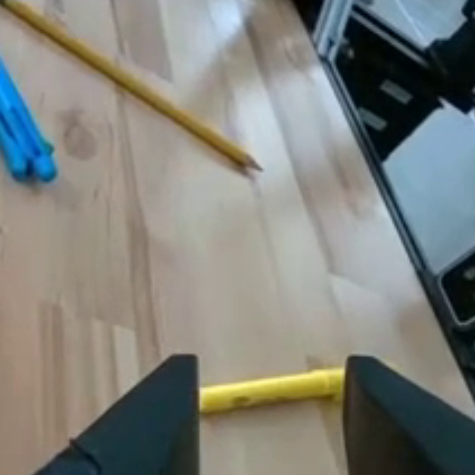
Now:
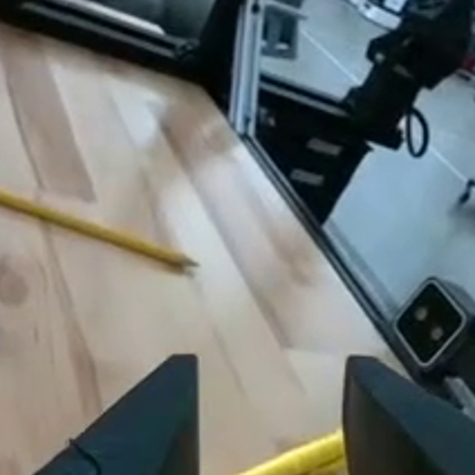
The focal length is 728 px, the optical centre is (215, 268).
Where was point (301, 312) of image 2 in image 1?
[350, 242]
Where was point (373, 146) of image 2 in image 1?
[443, 104]
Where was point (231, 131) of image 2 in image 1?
[313, 50]
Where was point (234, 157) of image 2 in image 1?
[311, 77]
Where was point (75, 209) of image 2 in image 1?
[151, 82]
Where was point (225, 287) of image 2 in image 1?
[282, 199]
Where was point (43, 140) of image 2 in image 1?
[130, 7]
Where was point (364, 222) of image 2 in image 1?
[396, 187]
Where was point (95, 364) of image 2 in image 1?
[148, 237]
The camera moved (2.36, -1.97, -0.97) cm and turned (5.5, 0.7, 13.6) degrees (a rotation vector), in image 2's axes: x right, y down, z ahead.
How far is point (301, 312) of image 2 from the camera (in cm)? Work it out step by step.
Match in image 1: (350, 242)
Lens distortion: small
With the camera's turn undone = (350, 242) rotated by (-5.5, -0.7, -13.6) degrees = (339, 281)
Parallax in x = 339 - 301 = 38 px
Pixels from centre = 339 - 215 = 124 px
Depth = (focal length * move right - pixels from centre * move ahead) / parallax = (728 * 2.36 - 124 * (-0.97)) / 38 = (1718.08 - (-120.28)) / 38 = 1838.36 / 38 = 48.4 cm
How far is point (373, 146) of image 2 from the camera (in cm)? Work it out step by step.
Match in image 1: (443, 104)
Lens distortion: small
With the camera's turn undone = (443, 104) rotated by (-5.5, -0.7, -13.6) degrees = (393, 129)
Parallax in x = 393 - 373 = 20 px
Pixels from centre = 393 - 215 = 178 px
Depth = (focal length * move right - pixels from centre * move ahead) / parallax = (728 * 2.36 - 178 * (-0.97)) / 20 = (1718.08 - (-172.66)) / 20 = 1890.74 / 20 = 94.5 cm
